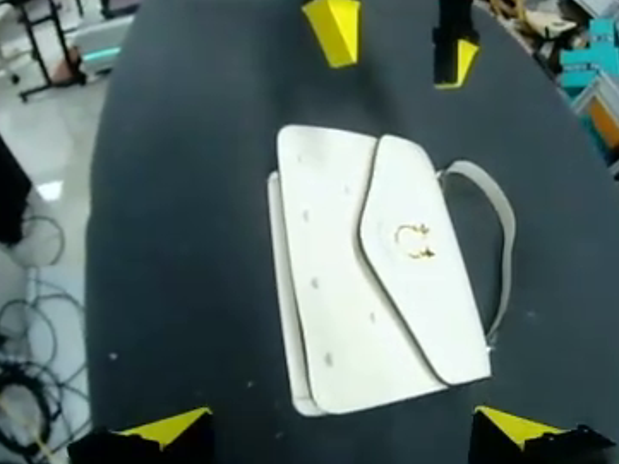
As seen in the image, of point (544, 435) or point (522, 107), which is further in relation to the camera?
point (522, 107)

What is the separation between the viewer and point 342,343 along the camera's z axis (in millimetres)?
199

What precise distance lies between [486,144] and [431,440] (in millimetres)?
332

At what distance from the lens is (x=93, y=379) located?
0.213 meters

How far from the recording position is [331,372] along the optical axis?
19.0 cm

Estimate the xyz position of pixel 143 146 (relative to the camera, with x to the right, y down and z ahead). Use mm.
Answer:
(-159, -85, 316)

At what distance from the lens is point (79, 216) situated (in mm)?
1074

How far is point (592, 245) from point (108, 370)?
51.4 centimetres

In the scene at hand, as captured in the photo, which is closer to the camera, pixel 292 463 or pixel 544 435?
pixel 544 435

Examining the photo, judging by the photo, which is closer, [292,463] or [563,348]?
[292,463]

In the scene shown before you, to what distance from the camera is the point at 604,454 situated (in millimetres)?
51

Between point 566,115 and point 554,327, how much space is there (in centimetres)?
41.2

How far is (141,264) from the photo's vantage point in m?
0.261

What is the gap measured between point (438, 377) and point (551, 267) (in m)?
0.219

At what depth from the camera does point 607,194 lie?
1.333 feet

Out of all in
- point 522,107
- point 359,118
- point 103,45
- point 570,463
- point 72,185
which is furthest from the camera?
point 103,45

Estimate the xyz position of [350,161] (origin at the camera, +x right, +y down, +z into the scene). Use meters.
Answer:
(0.029, -0.052, 0.263)

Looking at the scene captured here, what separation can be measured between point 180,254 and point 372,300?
151 mm

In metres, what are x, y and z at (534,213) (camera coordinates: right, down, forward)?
(0.247, -0.028, 0.349)

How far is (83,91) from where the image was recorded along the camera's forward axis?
139.1 centimetres

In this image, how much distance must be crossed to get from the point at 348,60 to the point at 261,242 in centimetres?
15.5

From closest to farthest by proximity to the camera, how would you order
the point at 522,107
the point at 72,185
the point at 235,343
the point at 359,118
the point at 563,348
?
the point at 235,343, the point at 563,348, the point at 359,118, the point at 522,107, the point at 72,185

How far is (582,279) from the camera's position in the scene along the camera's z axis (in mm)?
318
